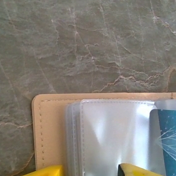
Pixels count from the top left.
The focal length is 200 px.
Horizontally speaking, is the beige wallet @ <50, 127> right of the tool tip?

No.

